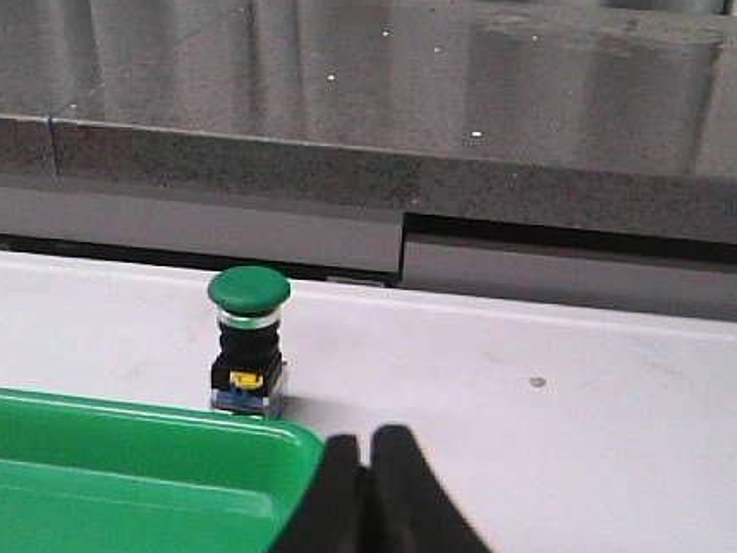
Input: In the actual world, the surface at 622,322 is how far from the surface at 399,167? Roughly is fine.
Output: approx. 0.17 m
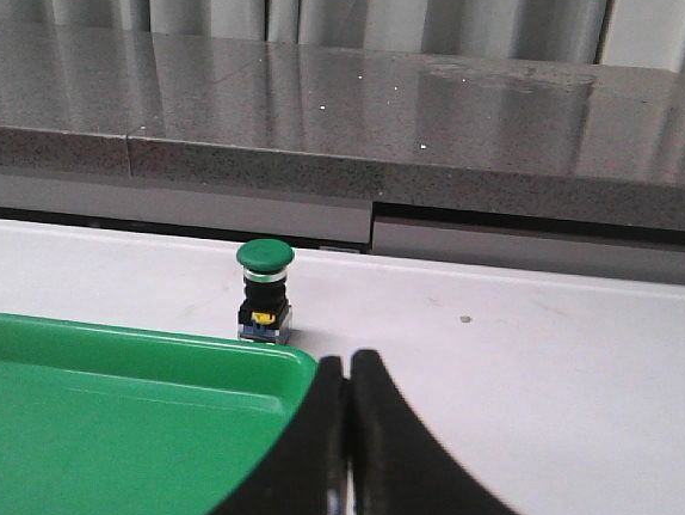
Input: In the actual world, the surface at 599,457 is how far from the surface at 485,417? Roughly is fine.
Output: approx. 0.07 m
